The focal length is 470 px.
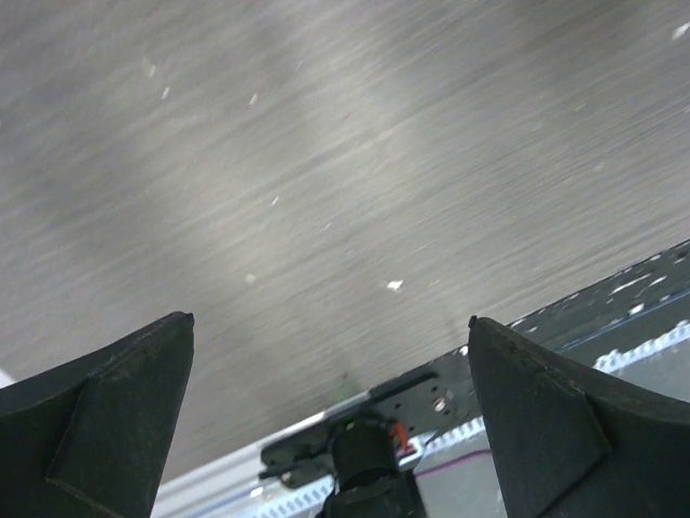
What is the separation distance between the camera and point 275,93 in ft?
1.01

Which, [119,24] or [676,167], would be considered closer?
[119,24]

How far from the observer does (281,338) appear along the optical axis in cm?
40.8

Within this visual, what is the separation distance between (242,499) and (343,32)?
471mm

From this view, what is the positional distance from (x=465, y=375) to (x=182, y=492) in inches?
12.65

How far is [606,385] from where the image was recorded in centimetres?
8.5

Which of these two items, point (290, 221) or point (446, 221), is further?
point (446, 221)

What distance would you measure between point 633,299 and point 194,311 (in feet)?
1.35

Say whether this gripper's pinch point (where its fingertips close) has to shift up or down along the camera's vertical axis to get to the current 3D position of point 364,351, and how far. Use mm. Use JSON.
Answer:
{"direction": "down", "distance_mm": 66}

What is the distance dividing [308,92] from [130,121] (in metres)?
0.12

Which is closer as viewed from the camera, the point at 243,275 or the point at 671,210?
the point at 243,275

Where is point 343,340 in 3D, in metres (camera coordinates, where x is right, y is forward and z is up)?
(-0.002, 0.420, -0.073)

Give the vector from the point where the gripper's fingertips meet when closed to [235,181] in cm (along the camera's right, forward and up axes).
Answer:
(-7.3, 18.3, 7.4)

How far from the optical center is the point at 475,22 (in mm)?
306

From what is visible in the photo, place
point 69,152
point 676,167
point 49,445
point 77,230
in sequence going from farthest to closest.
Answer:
point 676,167 → point 77,230 → point 69,152 → point 49,445

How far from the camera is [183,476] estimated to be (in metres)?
0.47

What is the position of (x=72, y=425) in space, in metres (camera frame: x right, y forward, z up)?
(-0.048, 0.080, -0.029)

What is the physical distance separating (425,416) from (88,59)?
1.389 feet

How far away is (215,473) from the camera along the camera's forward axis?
1.571 ft

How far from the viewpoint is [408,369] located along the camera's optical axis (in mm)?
452

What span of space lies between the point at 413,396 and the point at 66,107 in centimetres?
38.1

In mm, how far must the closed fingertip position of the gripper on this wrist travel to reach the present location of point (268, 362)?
286

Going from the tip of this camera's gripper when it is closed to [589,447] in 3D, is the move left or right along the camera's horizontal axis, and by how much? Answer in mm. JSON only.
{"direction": "right", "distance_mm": 46}

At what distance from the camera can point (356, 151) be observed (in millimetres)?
336

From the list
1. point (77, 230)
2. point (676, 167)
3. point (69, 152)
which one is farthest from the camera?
point (676, 167)

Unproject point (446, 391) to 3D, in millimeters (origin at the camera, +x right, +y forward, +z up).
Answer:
(103, 471, -133)

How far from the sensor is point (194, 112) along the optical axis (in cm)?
30.5
